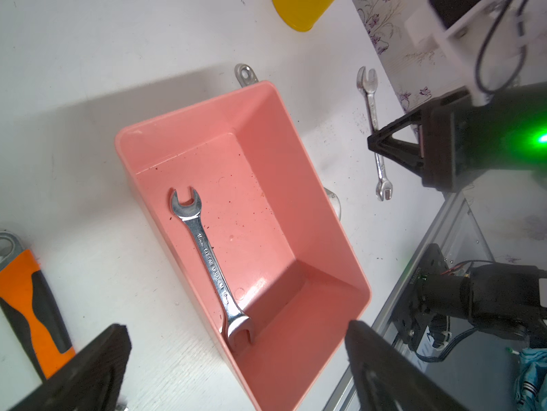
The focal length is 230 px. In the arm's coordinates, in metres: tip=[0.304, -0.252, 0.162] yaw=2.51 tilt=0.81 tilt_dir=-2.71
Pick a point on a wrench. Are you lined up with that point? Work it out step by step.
Wrench: pixel (237, 321)
Where the gripper would land if lowered vertically: (169, 289)
Error right in the picture ≈ 0.073 m
Error up in the picture ≈ -0.036 m
Picture right, in the arm's axes = (cos(yaw), sin(yaw)) = (cos(2.51), sin(2.51)) = (-0.807, 0.590)
Picture up, in the arm's axes = (-sin(yaw), cos(yaw)) = (-0.590, -0.807)
Move = error right × picture right + error up × picture up = 0.073 × (-0.807, 0.590) + (-0.036) × (-0.590, -0.807) = (-0.038, 0.072) m
New position = tip + move = (0.304, -0.252) + (-0.038, 0.072) = (0.266, -0.180) m
Length of the move = √((-0.038)² + 0.072²) = 0.081 m
Lined up (within 0.02 m)? 0.081 ≥ 0.02, so no
